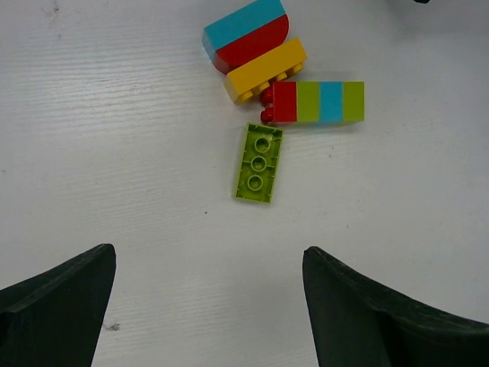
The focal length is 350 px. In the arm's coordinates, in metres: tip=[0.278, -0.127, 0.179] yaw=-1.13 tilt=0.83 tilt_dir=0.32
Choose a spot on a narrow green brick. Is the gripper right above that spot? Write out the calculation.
Narrow green brick: pixel (257, 162)
Going straight down, the gripper lands at: (188, 220)
Error right in the image ≈ 0.058 m
Error up in the image ≈ 0.051 m
Image right, in the arm's axes = (cos(yaw), sin(yaw)) = (cos(-1.13), sin(-1.13)) = (0.427, -0.904)
Image up, in the arm's axes = (-sin(yaw), cos(yaw)) = (0.904, 0.427)
Move = error right × image right + error up × image up = 0.058 × (0.427, -0.904) + 0.051 × (0.904, 0.427) = (0.071, -0.031) m
Target = tip + move = (0.278, -0.127) + (0.071, -0.031) = (0.349, -0.158) m
Distance to move = √(0.071² + (-0.031)²) = 0.077 m
Lined up (within 0.02 m)? 0.077 ≥ 0.02, so no
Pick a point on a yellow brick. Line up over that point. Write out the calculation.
Yellow brick: pixel (266, 70)
Going straight down, the gripper lands at: (188, 220)
Error right in the image ≈ 0.058 m
Error up in the image ≈ 0.121 m
Image right, in the arm's axes = (cos(yaw), sin(yaw)) = (cos(-1.13), sin(-1.13)) = (0.427, -0.904)
Image up, in the arm's axes = (-sin(yaw), cos(yaw)) = (0.904, 0.427)
Move = error right × image right + error up × image up = 0.058 × (0.427, -0.904) + 0.121 × (0.904, 0.427) = (0.134, -0.001) m
Target = tip + move = (0.278, -0.127) + (0.134, -0.001) = (0.412, -0.128) m
Distance to move = √(0.134² + (-0.001)²) = 0.134 m
Already lined up (within 0.02 m)? 0.134 ≥ 0.02, so no
